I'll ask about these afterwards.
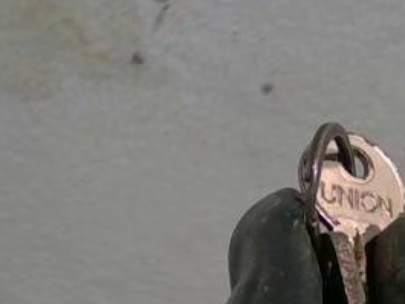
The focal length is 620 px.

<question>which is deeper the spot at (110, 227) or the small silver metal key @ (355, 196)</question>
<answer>The spot at (110, 227)</answer>
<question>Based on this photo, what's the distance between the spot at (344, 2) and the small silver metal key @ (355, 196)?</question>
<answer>14.8 cm</answer>
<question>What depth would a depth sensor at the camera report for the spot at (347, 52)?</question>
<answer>23.1 cm</answer>
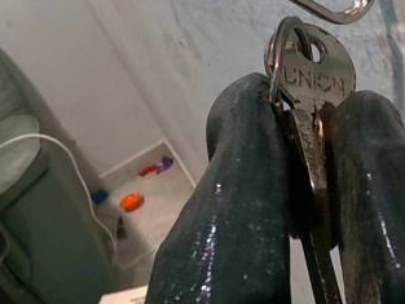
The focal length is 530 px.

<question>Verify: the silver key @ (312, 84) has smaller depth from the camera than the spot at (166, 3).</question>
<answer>Yes</answer>
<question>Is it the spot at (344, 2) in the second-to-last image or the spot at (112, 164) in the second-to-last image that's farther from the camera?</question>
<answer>The spot at (112, 164) in the second-to-last image</answer>
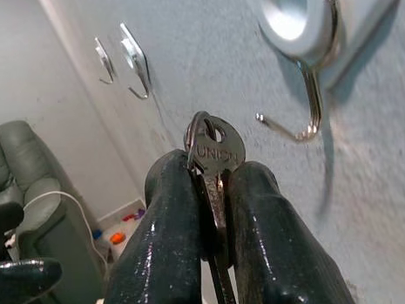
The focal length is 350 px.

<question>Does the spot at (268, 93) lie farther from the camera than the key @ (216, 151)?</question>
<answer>Yes</answer>
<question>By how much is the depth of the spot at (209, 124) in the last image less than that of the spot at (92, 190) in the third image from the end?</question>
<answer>16.4 cm</answer>
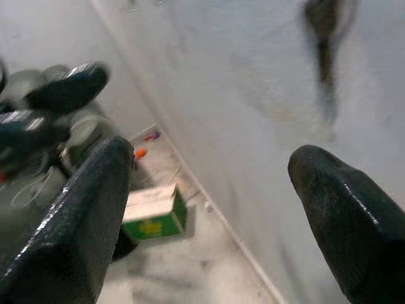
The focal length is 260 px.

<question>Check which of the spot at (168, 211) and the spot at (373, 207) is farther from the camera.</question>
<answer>The spot at (168, 211)</answer>
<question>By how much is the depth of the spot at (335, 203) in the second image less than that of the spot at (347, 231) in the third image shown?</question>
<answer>5.6 cm</answer>
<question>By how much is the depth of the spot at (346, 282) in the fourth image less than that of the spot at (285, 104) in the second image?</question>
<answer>3.0 cm</answer>
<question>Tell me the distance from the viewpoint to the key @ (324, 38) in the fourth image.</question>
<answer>12.1 cm</answer>
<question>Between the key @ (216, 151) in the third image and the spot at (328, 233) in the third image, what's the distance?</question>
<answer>8.3 cm</answer>
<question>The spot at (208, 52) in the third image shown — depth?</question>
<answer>18.4 cm</answer>
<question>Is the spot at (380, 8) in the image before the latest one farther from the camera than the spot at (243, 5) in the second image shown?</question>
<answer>No</answer>
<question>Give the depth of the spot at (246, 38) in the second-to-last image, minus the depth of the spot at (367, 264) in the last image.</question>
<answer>8.2 cm</answer>
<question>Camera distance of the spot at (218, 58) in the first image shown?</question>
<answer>24.5 cm</answer>
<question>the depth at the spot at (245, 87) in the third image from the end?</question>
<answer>9.9 cm</answer>
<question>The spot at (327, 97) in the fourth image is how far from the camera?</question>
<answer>13.7 cm</answer>
